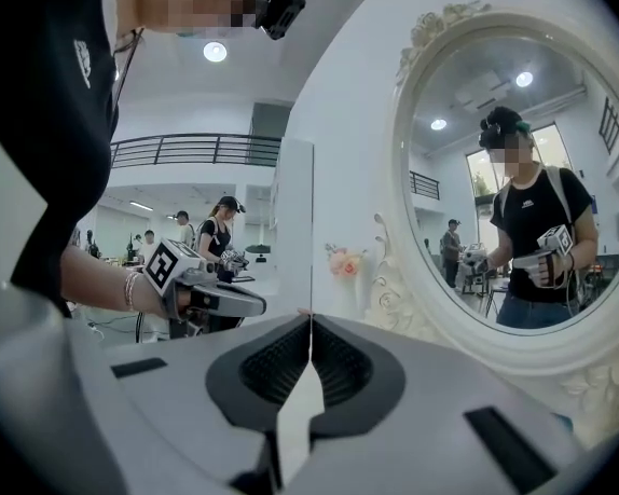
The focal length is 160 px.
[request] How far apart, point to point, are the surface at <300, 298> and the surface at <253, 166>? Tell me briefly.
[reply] 3.19 m or so.
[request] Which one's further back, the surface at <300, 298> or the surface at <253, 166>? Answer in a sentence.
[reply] The surface at <253, 166> is further away.
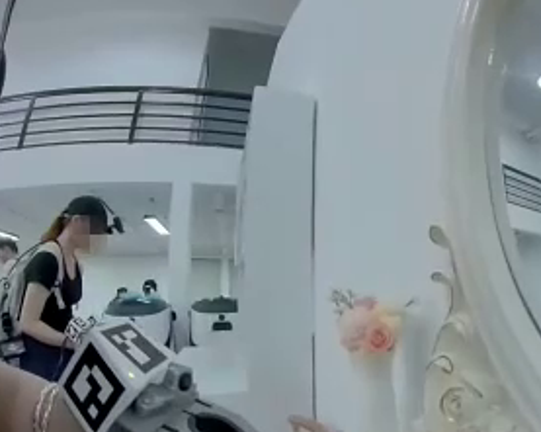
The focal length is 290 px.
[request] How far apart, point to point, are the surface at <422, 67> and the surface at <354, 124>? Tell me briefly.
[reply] 0.32 m or so.
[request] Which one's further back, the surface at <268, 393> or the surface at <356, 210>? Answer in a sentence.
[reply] The surface at <268, 393> is further away.
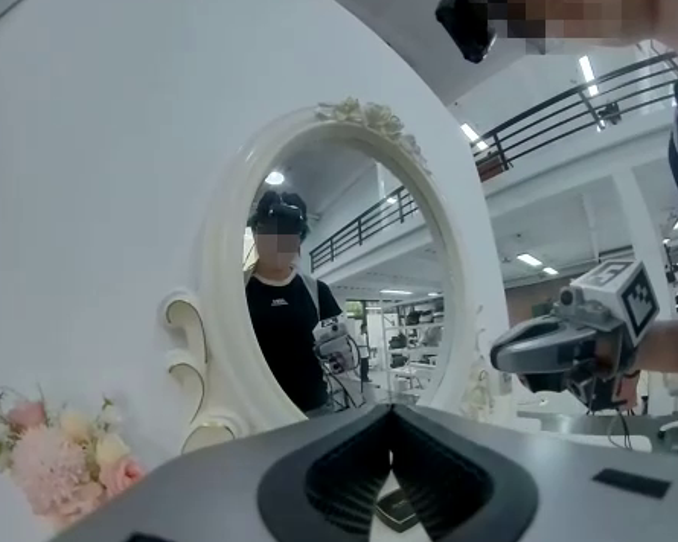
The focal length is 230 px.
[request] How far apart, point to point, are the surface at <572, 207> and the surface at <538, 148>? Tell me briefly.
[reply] 0.91 m or so.
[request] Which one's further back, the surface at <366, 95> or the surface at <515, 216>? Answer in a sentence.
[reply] The surface at <515, 216> is further away.
